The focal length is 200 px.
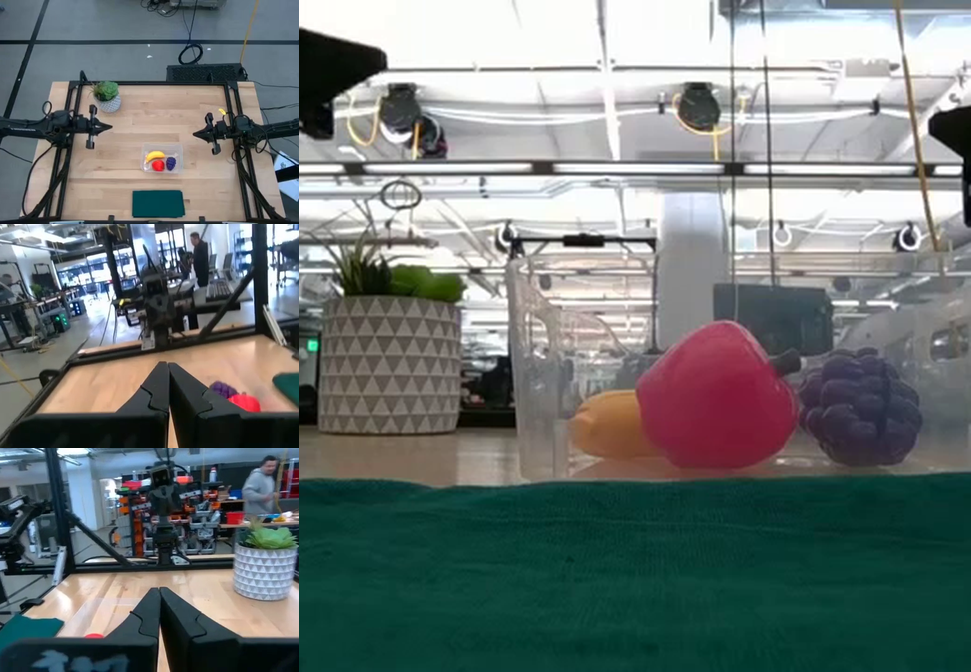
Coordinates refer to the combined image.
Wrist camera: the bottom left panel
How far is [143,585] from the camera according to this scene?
610 mm

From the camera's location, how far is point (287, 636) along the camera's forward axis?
36.7 cm

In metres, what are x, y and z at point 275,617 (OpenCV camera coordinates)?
(0.255, 0.117, 0.422)

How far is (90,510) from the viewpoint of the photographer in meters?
4.707

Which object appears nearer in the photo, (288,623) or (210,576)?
(288,623)

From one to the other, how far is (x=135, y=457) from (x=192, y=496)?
4.523 m

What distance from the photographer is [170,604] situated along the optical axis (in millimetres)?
81

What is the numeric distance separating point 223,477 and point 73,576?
364.3 cm

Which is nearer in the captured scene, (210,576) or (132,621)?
(132,621)

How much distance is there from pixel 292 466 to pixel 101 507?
373.4 centimetres

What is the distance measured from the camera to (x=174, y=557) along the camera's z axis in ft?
2.485

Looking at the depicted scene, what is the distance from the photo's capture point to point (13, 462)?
13.690 feet

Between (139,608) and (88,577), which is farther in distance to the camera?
(88,577)

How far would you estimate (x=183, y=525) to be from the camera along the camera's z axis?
220.8 centimetres

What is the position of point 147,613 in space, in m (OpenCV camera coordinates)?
(-0.001, 0.019, 0.072)

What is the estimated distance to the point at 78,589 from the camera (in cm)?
60.5

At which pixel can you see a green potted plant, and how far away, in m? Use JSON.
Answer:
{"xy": [265, 563], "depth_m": 0.460}

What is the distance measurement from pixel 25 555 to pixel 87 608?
475 mm
